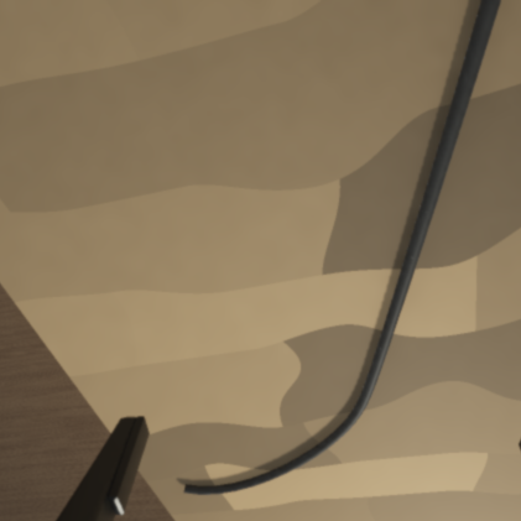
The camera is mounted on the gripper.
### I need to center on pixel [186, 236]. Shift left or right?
Pretty sure it's left.

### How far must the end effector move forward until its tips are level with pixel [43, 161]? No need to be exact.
4 inches more.

